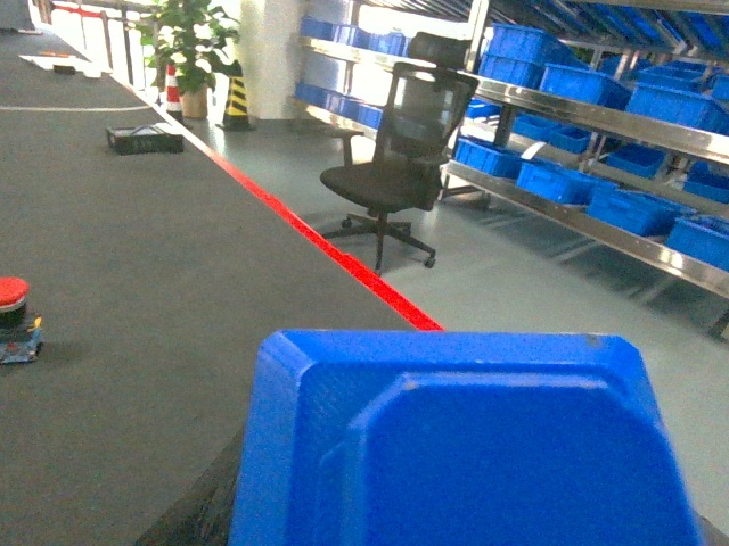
range to the point at [145, 463]: 0.374 meters
distance the red-topped button at [15, 321] to the point at [127, 250]: 0.254 meters
the point at [179, 181] z-depth: 0.930 meters
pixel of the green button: not in view
farther object (the point at [67, 242] | the black box): the black box
